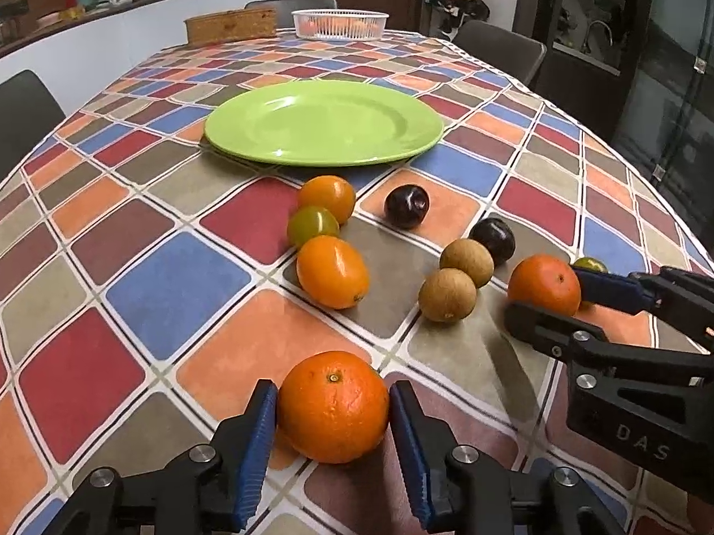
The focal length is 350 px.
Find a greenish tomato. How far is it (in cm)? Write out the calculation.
Position in the image: (310, 221)
Endpoints: (287, 231), (334, 218)
Size in the image = √((334 − 287)² + (231 − 218)²) = 49 px
Physical size ≈ 2.6 cm
Depth = focal length × physical size / size in the image = 350 × 2.6 / 49 = 18.6 cm
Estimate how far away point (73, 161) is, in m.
0.298
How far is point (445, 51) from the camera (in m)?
0.698
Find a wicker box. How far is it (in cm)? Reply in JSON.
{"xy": [238, 25], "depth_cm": 70.2}
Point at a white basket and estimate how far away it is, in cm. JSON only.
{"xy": [313, 22], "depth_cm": 67.1}
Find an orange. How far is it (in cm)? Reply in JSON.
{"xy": [332, 400], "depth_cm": 10.3}
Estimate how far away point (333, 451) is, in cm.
10.2
